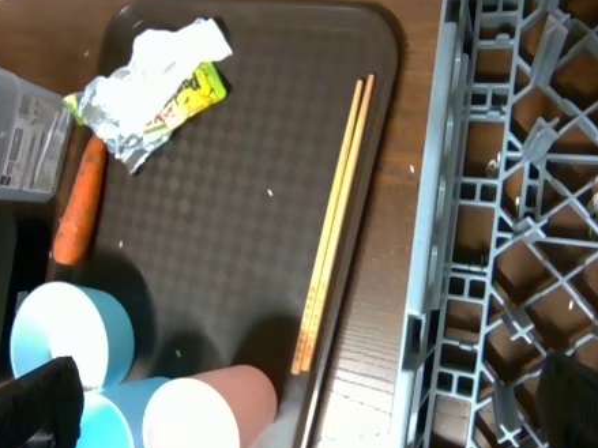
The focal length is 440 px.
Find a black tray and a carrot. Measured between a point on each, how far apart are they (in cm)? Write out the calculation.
Black tray: at (206, 247), depth: about 39.6 cm
Carrot: at (79, 217), depth: about 42.4 cm
Difference in the image plane: about 13.2 cm
Depth difference = 42.4 - 39.6 = 2.8 cm
Straight-line distance = sqrt(difference in the image plane^2 + depth difference^2) = sqrt(13.2^2 + 2.8^2) = 13.5 cm
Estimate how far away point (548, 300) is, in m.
0.30
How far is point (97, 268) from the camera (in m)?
0.44
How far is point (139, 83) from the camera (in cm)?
40.0
